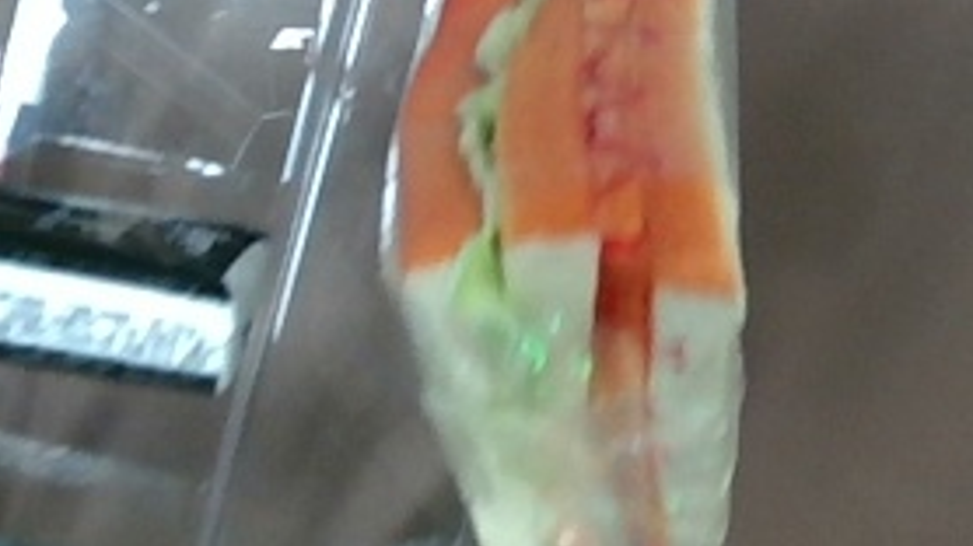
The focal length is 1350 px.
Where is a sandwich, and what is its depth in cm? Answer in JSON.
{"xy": [561, 194], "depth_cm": 18.5}
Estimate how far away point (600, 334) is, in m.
0.194
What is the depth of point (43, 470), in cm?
42.6
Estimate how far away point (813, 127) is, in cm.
44.2
